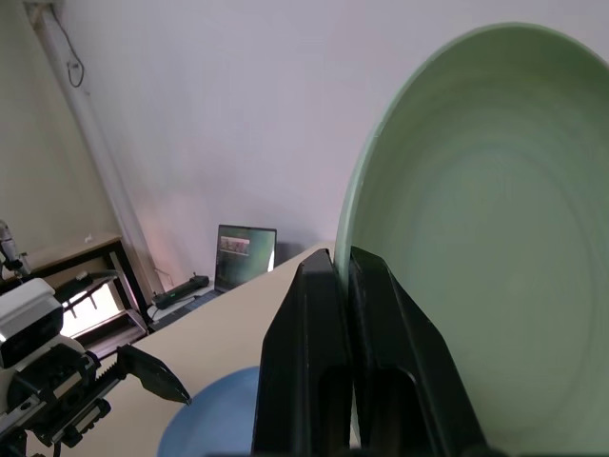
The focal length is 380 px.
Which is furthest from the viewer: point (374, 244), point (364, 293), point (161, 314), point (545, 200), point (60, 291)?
point (161, 314)

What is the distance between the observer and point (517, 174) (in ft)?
0.475

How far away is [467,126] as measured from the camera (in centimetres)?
13.2

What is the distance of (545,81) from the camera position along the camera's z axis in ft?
0.447

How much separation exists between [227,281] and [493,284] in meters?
0.988

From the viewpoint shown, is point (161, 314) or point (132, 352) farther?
point (161, 314)

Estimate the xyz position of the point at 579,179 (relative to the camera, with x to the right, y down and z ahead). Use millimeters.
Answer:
(116, -21, 155)

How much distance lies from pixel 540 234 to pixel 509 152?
35 millimetres

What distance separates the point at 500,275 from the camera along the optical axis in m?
0.139

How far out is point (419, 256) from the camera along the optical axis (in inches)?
4.87

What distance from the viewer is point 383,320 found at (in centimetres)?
6.8

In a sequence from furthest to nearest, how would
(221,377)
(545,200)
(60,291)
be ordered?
1. (221,377)
2. (60,291)
3. (545,200)

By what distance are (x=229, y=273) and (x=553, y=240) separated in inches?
38.63

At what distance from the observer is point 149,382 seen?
30.7 cm

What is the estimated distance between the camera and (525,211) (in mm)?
146

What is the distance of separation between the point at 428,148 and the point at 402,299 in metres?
0.070

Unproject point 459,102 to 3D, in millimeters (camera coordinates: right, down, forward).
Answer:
(53, -42, 126)

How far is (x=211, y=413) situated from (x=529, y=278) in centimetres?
41.4

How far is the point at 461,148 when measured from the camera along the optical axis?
133 mm

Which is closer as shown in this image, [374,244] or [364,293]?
[364,293]

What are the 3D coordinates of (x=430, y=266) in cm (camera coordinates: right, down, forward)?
(4.3, 1.2, 12.5)

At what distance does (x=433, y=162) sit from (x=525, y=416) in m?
0.099

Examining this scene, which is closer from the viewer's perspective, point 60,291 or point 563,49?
point 563,49
